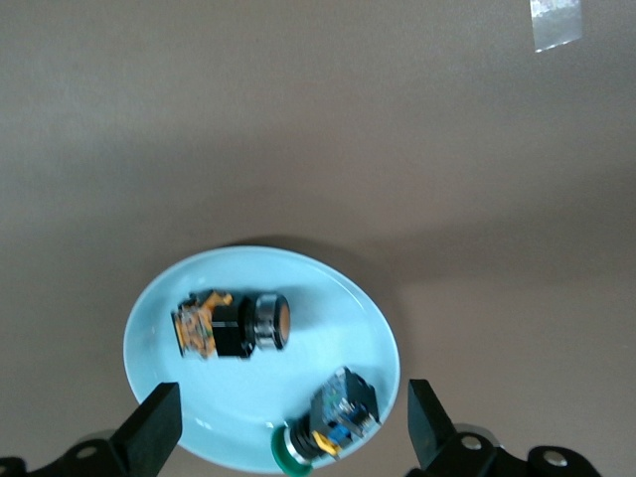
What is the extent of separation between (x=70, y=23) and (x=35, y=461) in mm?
340

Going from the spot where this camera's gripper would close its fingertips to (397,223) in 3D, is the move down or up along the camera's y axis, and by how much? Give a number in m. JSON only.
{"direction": "up", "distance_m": 0.074}

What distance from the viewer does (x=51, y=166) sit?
0.765 ft

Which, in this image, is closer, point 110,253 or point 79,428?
point 110,253

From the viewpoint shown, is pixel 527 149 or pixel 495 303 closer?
pixel 527 149

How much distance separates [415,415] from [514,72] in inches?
7.17

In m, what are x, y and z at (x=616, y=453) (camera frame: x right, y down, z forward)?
(0.227, 0.162, 0.295)

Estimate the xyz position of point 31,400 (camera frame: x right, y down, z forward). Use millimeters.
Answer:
(-227, 124, 299)

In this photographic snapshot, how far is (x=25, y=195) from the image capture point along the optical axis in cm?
24.0

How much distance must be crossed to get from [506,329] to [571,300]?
1.78 inches

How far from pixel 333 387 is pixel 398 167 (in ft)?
0.507

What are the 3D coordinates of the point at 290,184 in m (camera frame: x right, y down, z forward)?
(-0.018, -0.035, 0.232)

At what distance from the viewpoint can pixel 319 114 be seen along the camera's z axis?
0.217 meters

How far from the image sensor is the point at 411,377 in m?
0.278

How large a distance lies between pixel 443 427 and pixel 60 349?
0.284m

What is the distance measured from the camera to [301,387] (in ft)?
0.921

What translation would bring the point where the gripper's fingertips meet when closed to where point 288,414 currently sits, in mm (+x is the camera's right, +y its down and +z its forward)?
(-14, 68, 125)

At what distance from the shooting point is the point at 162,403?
0.133 meters

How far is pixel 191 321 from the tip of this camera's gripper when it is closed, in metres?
0.099

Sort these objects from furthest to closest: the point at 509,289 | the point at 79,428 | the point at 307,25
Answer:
the point at 79,428 → the point at 509,289 → the point at 307,25

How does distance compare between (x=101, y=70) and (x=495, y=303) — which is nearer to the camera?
(x=101, y=70)

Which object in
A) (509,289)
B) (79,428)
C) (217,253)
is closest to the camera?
(217,253)

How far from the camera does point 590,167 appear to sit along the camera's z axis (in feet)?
0.725

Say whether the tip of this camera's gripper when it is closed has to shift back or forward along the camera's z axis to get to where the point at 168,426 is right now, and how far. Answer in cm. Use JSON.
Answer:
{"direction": "back", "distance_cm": 2.7}

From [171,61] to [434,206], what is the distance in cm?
17.1

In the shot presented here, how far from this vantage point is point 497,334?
262 mm

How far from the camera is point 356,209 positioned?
0.772 ft
